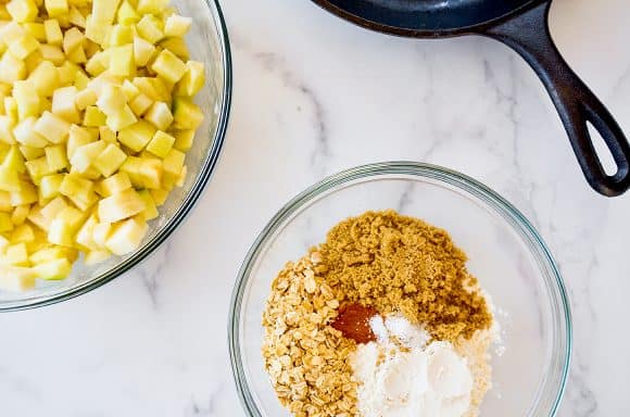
1. What is the distance between the camera and the handle hole? [inches]
23.2
2. I want to know how far the green apple cube at x=121, y=206 is from the camera. [inches]
20.6
3. Tell me how far into the scene the brown sugar sits, measured from the camera. [inches]
21.4
4. Quick one: depth of pixel x=301, y=118? [inches]
23.2
5. What's the length of the vector from the brown sugar at x=403, y=274 to the green apple cube at x=121, y=206? [inches]
5.5
